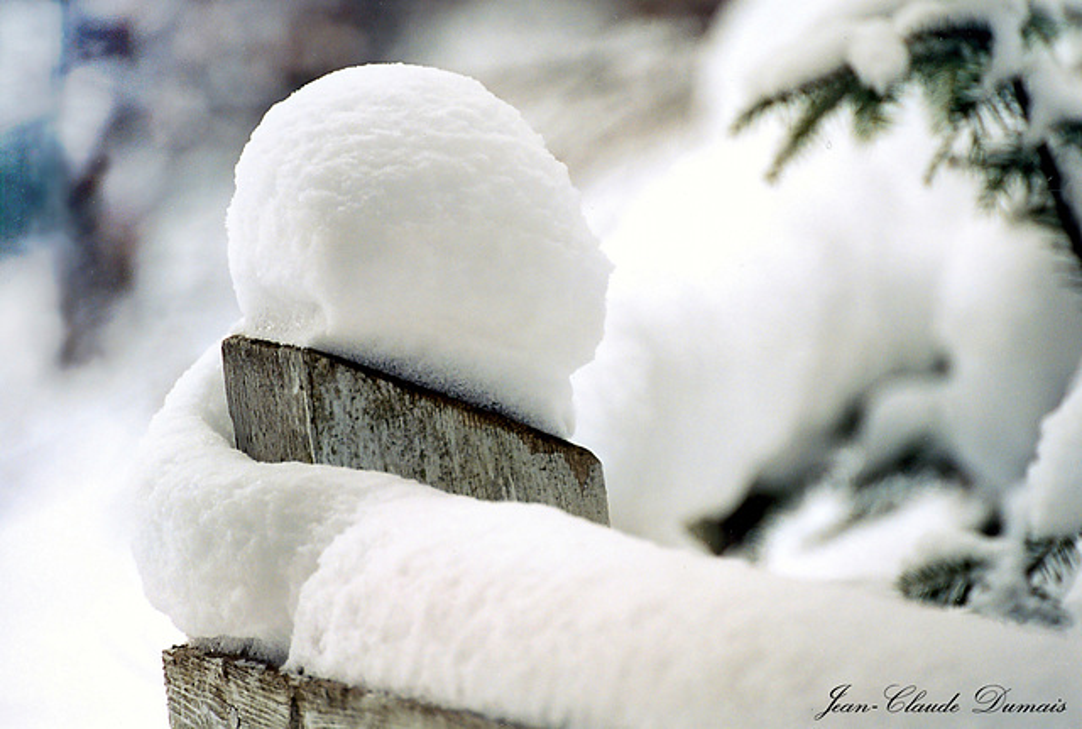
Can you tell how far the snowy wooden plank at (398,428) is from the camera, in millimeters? about 457 millimeters
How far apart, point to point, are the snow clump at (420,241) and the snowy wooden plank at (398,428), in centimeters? about 6.4 centimeters
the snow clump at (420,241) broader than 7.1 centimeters yep
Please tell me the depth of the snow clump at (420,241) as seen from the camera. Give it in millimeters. about 456 millimeters
